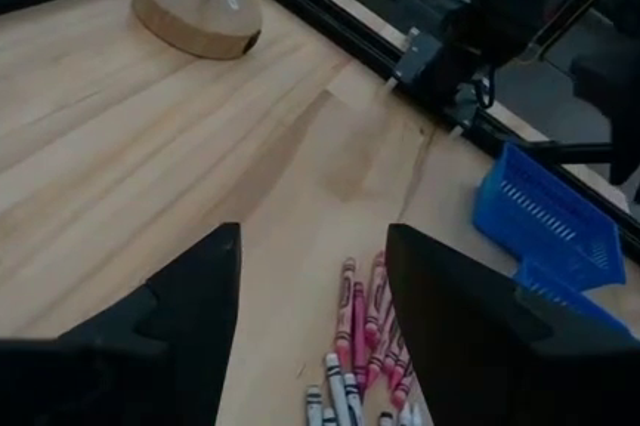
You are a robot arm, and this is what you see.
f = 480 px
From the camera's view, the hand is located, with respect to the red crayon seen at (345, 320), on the left.
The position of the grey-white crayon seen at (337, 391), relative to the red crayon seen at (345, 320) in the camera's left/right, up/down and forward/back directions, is 1.1 cm left, 3.2 cm down and 4.2 cm back.
